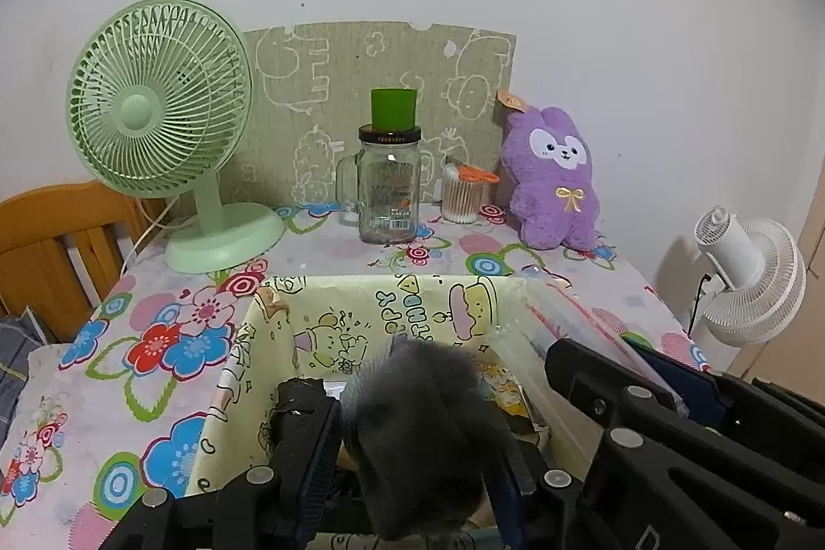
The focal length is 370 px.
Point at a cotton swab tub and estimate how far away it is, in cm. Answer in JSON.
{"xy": [461, 196], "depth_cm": 47.8}
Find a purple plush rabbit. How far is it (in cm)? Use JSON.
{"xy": [555, 184], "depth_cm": 42.4}
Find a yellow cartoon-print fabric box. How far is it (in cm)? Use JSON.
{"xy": [378, 285], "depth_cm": 21.2}
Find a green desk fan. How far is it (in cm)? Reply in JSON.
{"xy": [159, 107], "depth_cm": 23.1}
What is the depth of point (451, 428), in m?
0.080
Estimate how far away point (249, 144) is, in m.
0.474
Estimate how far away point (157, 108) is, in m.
0.231
